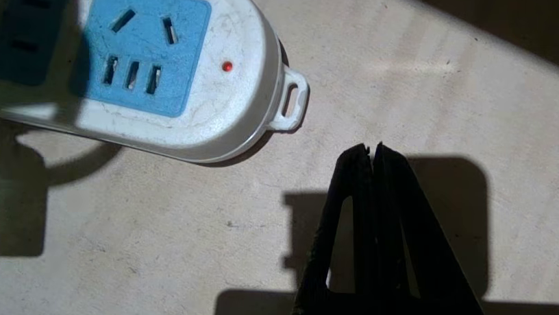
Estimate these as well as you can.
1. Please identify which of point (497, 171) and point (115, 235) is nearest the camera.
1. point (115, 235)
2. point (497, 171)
2. point (497, 171)
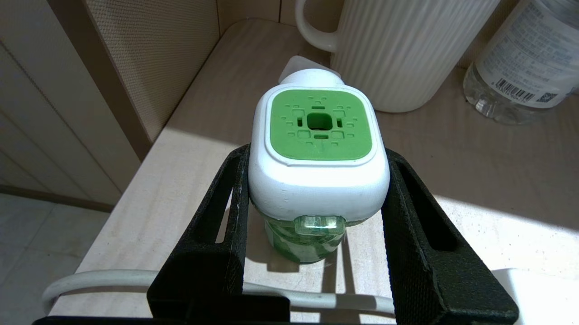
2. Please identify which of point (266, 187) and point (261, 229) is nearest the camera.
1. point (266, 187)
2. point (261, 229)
1. point (266, 187)
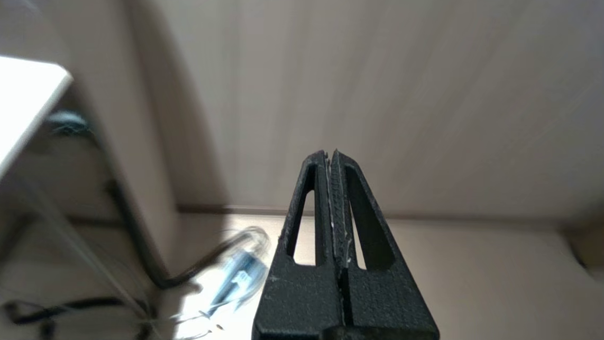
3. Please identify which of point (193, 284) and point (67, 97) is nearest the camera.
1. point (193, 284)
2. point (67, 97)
2. point (67, 97)
